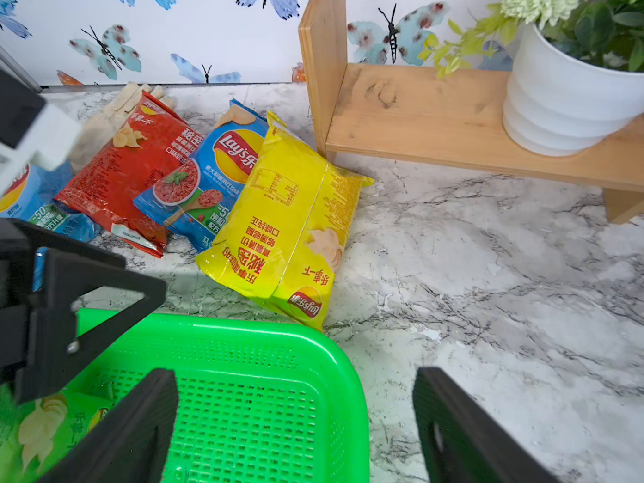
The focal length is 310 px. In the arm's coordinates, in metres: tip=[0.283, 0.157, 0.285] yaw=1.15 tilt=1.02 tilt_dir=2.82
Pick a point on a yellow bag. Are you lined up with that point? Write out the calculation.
Yellow bag: at (273, 254)
Spot straight below the gripper: (329, 407)
Gap right in the image ≈ -0.048 m
Gap up in the image ≈ 0.129 m
Image right, in the arm's axes = (cos(yaw), sin(yaw)) = (cos(1.15), sin(1.15)) = (0.408, 0.913)
Image up, in the arm's axes = (-sin(yaw), cos(yaw)) = (-0.913, 0.408)
Move = gap right × image right + gap up × image up = -0.048 × (0.408, 0.913) + 0.129 × (-0.913, 0.408) = (-0.137, 0.009) m
Target = tip + move = (0.283, 0.157) + (-0.137, 0.009) = (0.146, 0.166) m
Length of the move = √((-0.137)² + 0.009²) = 0.137 m
Lined up (within 0.02 m)? 0.137 ≥ 0.02, so no
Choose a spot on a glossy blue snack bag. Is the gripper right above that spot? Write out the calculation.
Glossy blue snack bag: at (190, 198)
Spot straight below the gripper: (329, 407)
Gap right in the image ≈ -0.156 m
Gap up in the image ≈ 0.207 m
Image right, in the arm's axes = (cos(yaw), sin(yaw)) = (cos(1.15), sin(1.15)) = (0.408, 0.913)
Image up, in the arm's axes = (-sin(yaw), cos(yaw)) = (-0.913, 0.408)
Move = gap right × image right + gap up × image up = -0.156 × (0.408, 0.913) + 0.207 × (-0.913, 0.408) = (-0.253, -0.058) m
Target = tip + move = (0.283, 0.157) + (-0.253, -0.058) = (0.030, 0.099) m
Length of the move = √((-0.253)² + (-0.058)²) = 0.260 m
Lined up (within 0.02 m)? 0.260 ≥ 0.02, so no
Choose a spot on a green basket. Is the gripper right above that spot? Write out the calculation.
Green basket: at (271, 428)
Spot straight below the gripper: (329, 407)
Gap right in the image ≈ -0.063 m
Gap up in the image ≈ -0.017 m
Image right, in the arm's axes = (cos(yaw), sin(yaw)) = (cos(1.15), sin(1.15)) = (0.408, 0.913)
Image up, in the arm's axes = (-sin(yaw), cos(yaw)) = (-0.913, 0.408)
Move = gap right × image right + gap up × image up = -0.063 × (0.408, 0.913) + (-0.017) × (-0.913, 0.408) = (-0.010, -0.064) m
Target = tip + move = (0.283, 0.157) + (-0.010, -0.064) = (0.273, 0.093) m
Length of the move = √((-0.010)² + (-0.064)²) = 0.065 m
Lined up (within 0.02 m)? 0.065 ≥ 0.02, so no
